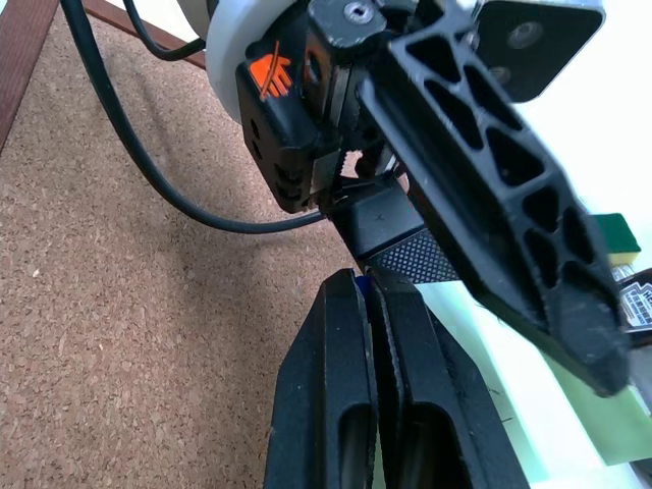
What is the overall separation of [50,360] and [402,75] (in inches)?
5.38

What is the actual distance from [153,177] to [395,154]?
13.7 cm

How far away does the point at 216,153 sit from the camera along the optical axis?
9.05 inches

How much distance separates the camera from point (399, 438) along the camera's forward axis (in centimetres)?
6.2

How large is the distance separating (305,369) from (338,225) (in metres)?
0.072

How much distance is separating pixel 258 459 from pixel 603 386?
0.420 feet

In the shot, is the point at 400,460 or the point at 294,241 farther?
the point at 294,241

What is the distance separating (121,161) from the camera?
0.186 meters

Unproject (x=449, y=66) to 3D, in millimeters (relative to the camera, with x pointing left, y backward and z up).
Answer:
(-24, -75, 33)

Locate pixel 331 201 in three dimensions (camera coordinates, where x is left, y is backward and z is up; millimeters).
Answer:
(-3, -123, 13)

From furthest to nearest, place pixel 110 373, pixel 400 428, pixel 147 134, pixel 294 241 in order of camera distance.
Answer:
pixel 294 241, pixel 147 134, pixel 110 373, pixel 400 428

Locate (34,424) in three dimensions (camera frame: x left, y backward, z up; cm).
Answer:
(8.6, -11.9, -5.4)

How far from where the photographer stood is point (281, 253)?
22.1 centimetres

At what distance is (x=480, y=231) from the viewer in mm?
69

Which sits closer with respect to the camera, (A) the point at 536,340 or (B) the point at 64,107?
(A) the point at 536,340

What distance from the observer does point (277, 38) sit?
0.323 feet

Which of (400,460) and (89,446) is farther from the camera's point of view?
(89,446)

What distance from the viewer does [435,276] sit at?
0.128 meters

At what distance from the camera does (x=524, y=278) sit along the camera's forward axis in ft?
0.222

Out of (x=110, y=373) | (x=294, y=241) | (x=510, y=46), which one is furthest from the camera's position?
(x=294, y=241)

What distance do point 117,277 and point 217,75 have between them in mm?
92

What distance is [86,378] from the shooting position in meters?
0.134

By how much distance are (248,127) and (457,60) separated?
57 mm
